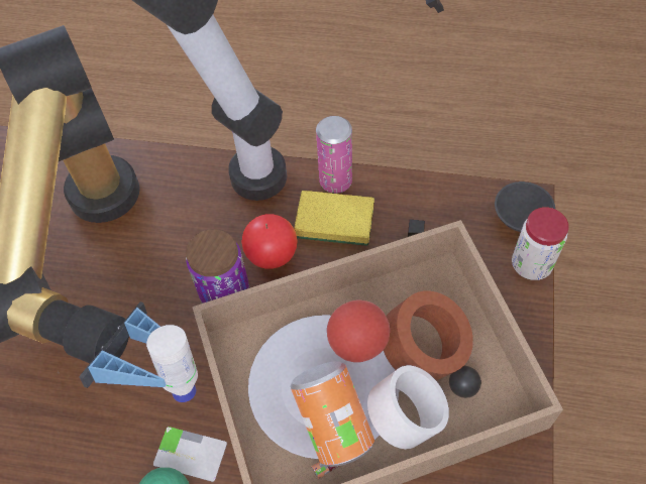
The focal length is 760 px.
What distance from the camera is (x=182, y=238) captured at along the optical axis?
1177 mm

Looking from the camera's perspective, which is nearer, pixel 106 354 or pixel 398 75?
pixel 106 354

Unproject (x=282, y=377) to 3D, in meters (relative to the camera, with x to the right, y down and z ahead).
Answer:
(-0.056, 0.187, 1.041)

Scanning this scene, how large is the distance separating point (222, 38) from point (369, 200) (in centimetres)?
36.6

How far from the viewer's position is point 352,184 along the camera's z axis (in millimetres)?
1219

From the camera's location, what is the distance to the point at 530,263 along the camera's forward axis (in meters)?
1.077

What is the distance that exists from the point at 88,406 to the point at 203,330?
7.80 inches

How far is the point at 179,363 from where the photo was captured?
0.880 m

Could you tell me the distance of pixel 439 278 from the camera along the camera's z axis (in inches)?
44.10

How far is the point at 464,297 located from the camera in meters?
1.102

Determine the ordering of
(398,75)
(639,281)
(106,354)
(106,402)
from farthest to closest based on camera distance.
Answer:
(398,75) > (639,281) > (106,402) > (106,354)

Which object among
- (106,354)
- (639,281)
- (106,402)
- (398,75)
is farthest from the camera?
(398,75)

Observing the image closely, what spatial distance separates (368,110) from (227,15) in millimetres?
592

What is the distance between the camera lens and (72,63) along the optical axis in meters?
0.972

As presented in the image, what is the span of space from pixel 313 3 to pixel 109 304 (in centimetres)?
155.9

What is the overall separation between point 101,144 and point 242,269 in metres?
0.278

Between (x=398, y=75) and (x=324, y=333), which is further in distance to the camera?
(x=398, y=75)

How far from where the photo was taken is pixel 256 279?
1134 mm

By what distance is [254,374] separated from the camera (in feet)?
3.380

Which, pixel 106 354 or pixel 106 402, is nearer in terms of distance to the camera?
pixel 106 354

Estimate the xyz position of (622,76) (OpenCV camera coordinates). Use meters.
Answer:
(0.868, -0.482, 2.191)

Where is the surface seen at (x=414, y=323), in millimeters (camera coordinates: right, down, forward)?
(131, 117, 1084)

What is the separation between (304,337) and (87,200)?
41.2cm
